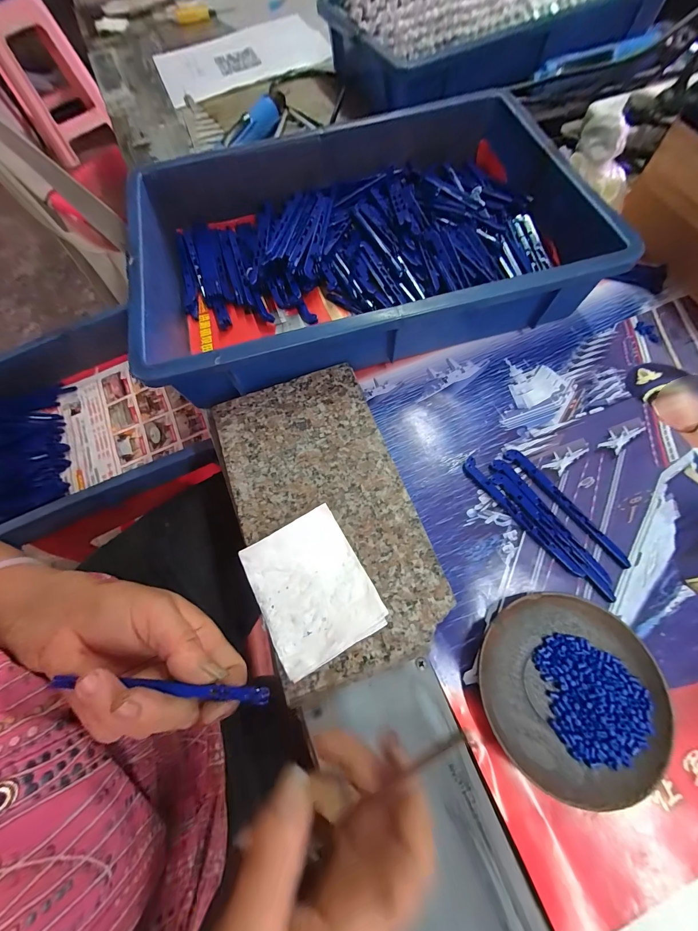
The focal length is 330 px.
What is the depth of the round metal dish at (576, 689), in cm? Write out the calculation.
Edges: (576, 596), (576, 808)
Real span ≈ 14.2 cm
Span in pixels = 808 - 596 = 212 px
Distance from the camera = focal length × real span / span in pixels = 330 × 14.2 / 212 = 22.1 cm
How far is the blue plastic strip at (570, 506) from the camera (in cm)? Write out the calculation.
Edges: (507, 450), (630, 565)
Real span ≈ 14.0 cm
Span in pixels = √((630 - 507)² + (565 - 450)²) = 168 px
Distance from the camera = focal length × real span / span in pixels = 330 × 14.0 / 168 = 27.5 cm
